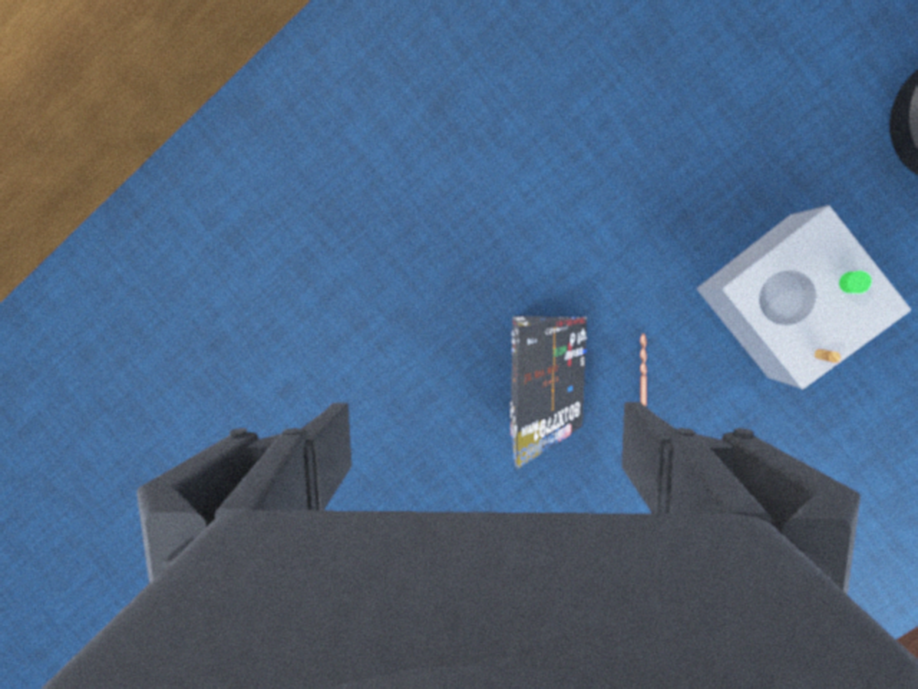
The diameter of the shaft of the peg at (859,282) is 1.5 cm.
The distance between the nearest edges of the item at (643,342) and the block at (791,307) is 5.1 cm.
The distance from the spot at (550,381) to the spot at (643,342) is 9.6 cm.
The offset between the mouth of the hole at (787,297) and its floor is 1.5 cm.
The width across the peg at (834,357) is 0.8 cm.
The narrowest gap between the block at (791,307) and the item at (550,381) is 8.4 cm.
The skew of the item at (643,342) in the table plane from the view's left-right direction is 87°.
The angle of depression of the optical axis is 82°.
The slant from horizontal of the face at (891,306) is 0°.
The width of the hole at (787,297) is 3.7 cm.
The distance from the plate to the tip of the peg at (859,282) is 0.8 cm.
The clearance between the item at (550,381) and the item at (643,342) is 4.1 cm.
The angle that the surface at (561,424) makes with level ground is 60°.
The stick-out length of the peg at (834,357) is 1.5 cm.
